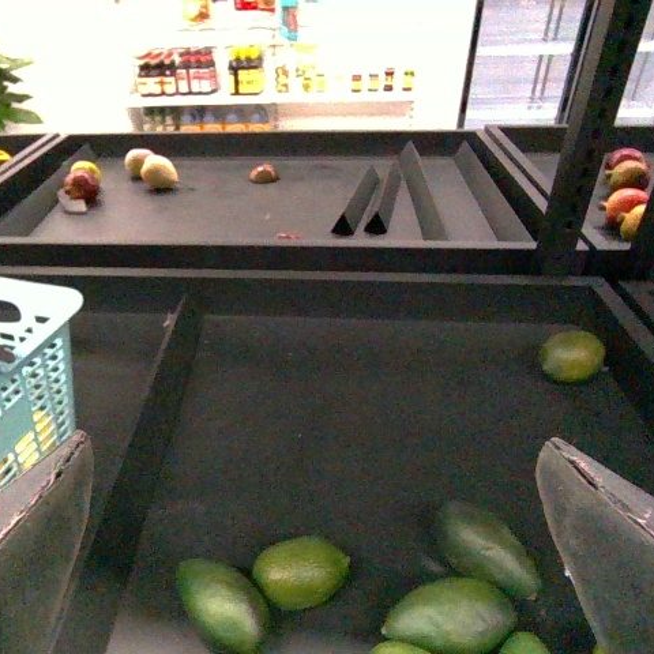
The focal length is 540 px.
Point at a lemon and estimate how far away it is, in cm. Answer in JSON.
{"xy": [301, 571], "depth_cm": 46.5}
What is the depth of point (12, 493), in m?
0.079
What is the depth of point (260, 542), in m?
0.540
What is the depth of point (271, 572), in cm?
46.7
